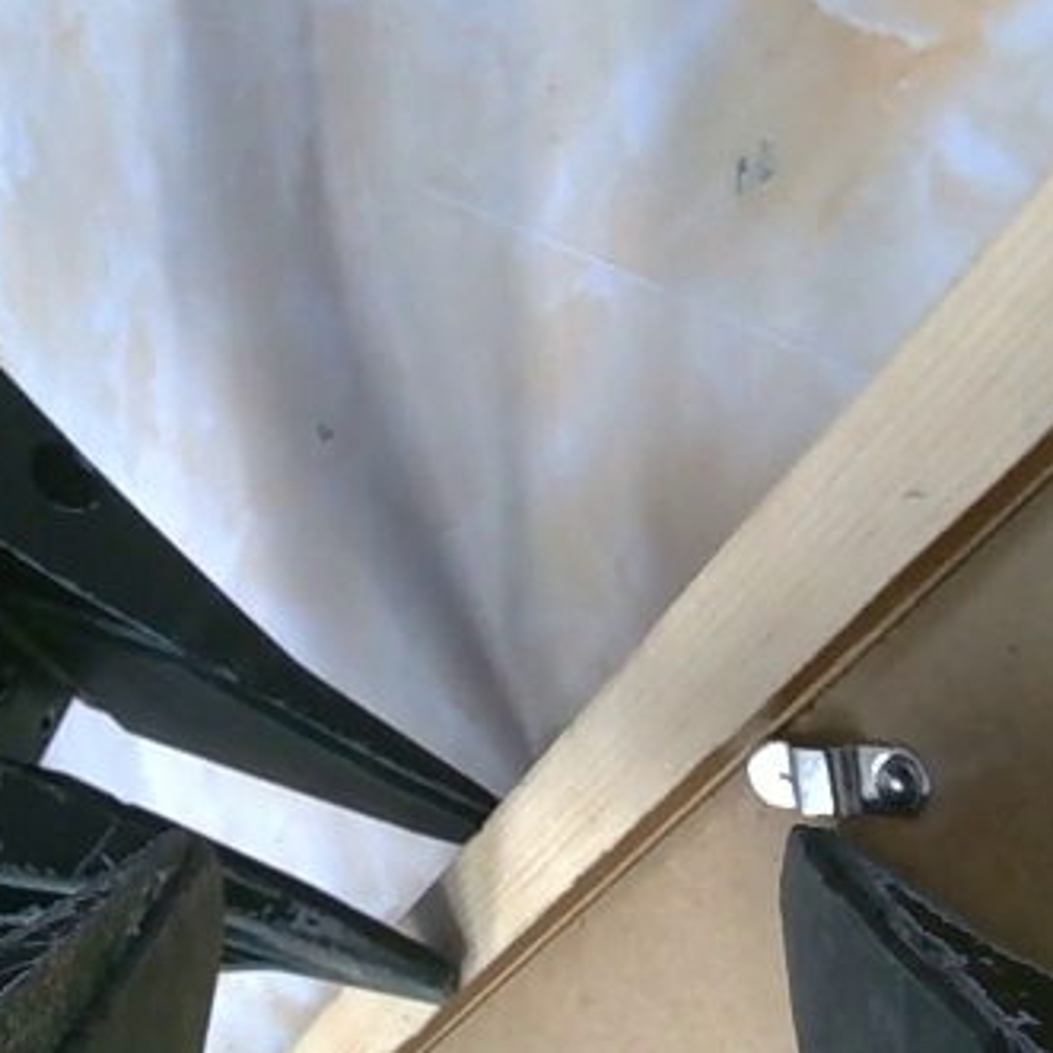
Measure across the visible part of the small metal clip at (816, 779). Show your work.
Actual size ≈ 2.0 cm
Opposite edges: (748, 776), (929, 786)
Apparent size = √((929 − 748)² + (786 − 776)²) = 181 px
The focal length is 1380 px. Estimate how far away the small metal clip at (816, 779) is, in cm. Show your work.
Depth = focal length × actual size ÷ apparent size = 1380 × 2.0 ÷ 181 = 15.2 cm
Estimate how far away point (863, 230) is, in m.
0.139
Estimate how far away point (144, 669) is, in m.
0.188
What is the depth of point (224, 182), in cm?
23.6
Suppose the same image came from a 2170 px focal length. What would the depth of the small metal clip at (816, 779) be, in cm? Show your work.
Depth = focal length × actual size ÷ apparent size = 2170 × 2.0 ÷ 181 = 24.0 cm
